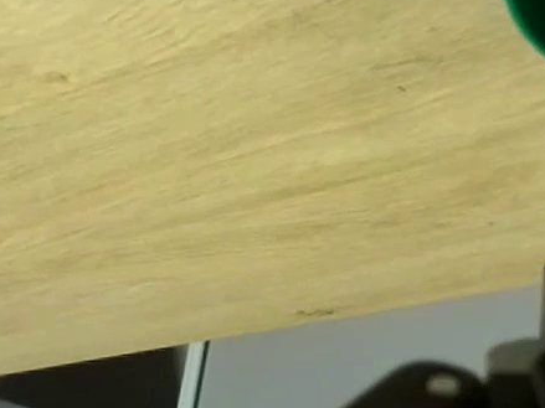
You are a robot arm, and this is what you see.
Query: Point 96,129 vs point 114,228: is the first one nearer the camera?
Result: Yes
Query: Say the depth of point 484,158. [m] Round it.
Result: 0.40 m
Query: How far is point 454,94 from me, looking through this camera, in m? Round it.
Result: 0.36 m
